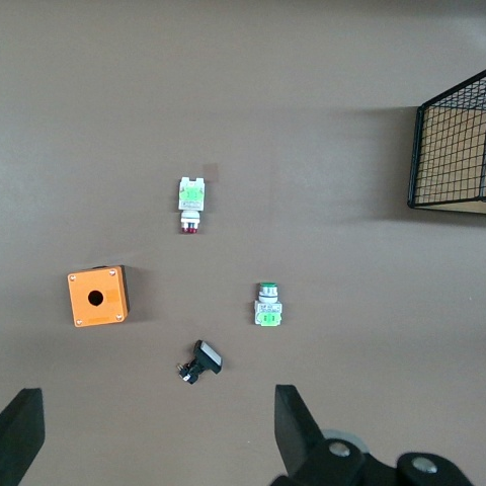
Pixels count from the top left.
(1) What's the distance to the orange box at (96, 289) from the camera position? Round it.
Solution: Around 56 cm
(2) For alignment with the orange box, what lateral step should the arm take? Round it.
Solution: Left 12 cm
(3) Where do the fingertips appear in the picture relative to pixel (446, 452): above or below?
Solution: Above
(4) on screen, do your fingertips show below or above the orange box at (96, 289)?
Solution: Below
